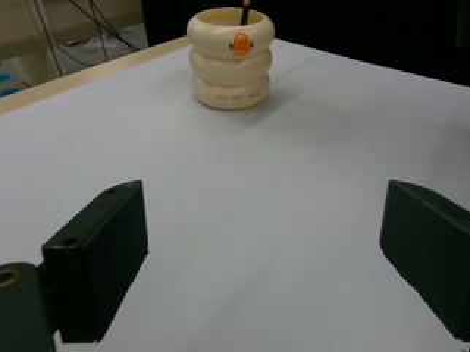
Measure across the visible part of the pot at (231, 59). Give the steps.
Actual size ≈ 9.8 cm
Opposite edges: (189, 60), (271, 52)
Size in pixels = √((271 − 189)² + (60 − 52)²) = 82 px
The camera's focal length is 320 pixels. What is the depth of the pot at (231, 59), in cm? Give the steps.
Distance from the camera = focal length × actual size ÷ size in pixels = 320 × 9.8 ÷ 82 = 38.2 cm
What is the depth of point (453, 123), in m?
0.392
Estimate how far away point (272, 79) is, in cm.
47.5
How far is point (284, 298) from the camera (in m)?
0.216
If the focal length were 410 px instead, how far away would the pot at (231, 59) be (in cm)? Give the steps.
Distance from the camera = focal length × actual size ÷ size in pixels = 410 × 9.8 ÷ 82 = 49.0 cm
